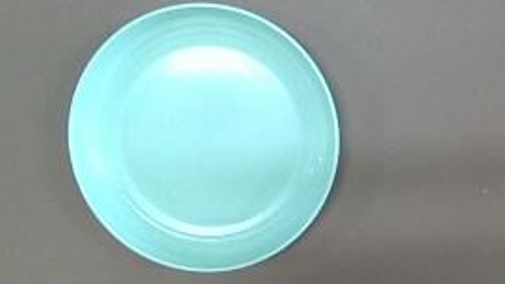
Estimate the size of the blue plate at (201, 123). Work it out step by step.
True size ≈ 19.8 cm
Opposite edges: (69, 137), (338, 137)
Apparent size = 338 - 69 = 269 px
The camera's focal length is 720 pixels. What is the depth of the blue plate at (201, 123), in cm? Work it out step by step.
Distance from the camera = focal length * true size / apparent size = 720 * 19.8 / 269 = 53.0 cm
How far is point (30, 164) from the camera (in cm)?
55.6
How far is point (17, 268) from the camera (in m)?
0.57
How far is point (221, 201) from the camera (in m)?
0.55
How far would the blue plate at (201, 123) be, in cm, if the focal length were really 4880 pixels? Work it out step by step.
Distance from the camera = focal length * true size / apparent size = 4880 * 19.8 / 269 = 359.2 cm
